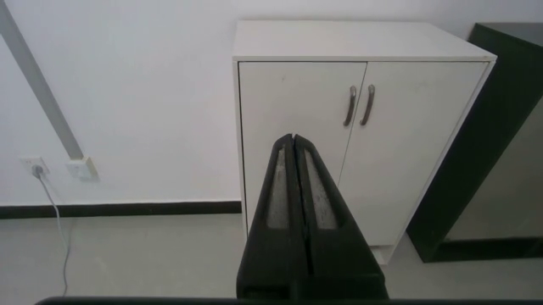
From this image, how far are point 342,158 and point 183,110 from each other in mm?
537

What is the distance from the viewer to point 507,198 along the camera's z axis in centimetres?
86.4

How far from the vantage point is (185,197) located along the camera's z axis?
116.8 centimetres

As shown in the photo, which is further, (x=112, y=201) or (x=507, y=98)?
(x=112, y=201)

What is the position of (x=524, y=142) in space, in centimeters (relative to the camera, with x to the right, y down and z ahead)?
(66.1, -3.6, 71.4)

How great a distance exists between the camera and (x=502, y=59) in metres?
0.711

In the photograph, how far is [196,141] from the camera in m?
0.990

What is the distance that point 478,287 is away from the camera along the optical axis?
1038 mm

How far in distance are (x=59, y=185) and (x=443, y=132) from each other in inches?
52.24

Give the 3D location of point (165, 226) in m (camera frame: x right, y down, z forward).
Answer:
(-0.440, 0.295, 1.159)

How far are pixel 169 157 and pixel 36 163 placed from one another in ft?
1.588

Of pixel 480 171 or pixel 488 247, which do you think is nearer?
pixel 480 171

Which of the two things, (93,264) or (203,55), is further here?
(93,264)

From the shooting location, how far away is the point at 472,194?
2.711 feet

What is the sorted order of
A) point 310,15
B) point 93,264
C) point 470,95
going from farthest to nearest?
point 93,264
point 310,15
point 470,95

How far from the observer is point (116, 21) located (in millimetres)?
737

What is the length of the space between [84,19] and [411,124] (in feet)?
2.882

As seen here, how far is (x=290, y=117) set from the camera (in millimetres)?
602

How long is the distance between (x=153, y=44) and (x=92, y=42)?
168mm

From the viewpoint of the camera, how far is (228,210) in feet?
3.978

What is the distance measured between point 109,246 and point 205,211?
39.1 centimetres

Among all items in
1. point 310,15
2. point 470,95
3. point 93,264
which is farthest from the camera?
point 93,264

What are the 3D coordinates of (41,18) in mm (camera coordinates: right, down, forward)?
(-601, -364, 723)
